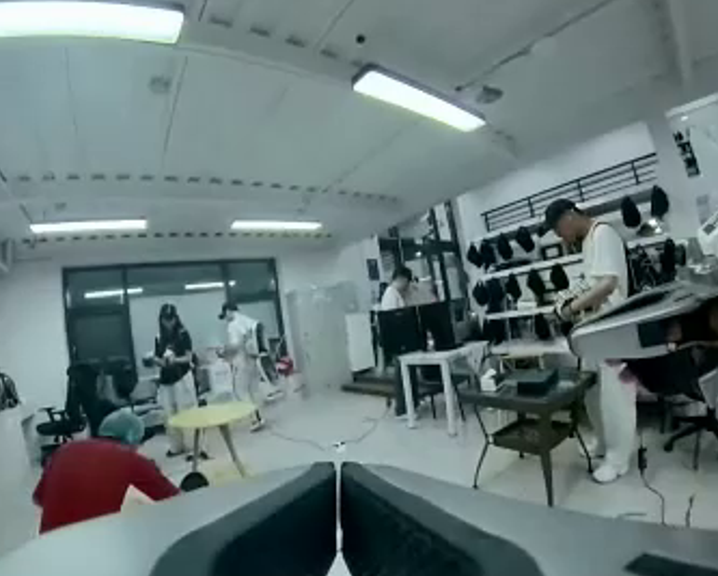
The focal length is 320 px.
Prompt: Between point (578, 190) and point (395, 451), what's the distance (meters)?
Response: 8.11 metres

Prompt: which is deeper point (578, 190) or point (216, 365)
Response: point (578, 190)

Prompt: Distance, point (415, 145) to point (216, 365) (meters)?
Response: 3.96 metres

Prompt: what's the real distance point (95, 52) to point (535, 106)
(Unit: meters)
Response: 3.54 metres

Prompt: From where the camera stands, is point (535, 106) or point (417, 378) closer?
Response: point (535, 106)

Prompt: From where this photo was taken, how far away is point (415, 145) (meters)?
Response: 3.37 metres

